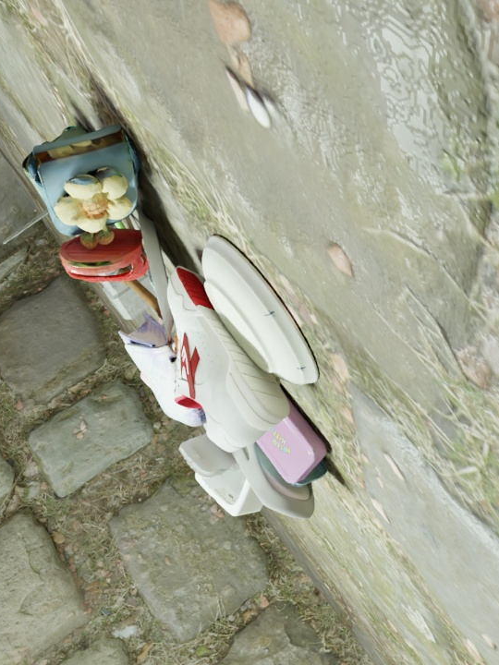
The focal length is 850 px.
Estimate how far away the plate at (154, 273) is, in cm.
112.8
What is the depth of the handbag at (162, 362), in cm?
127.6
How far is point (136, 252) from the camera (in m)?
1.233
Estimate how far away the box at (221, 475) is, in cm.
122.3
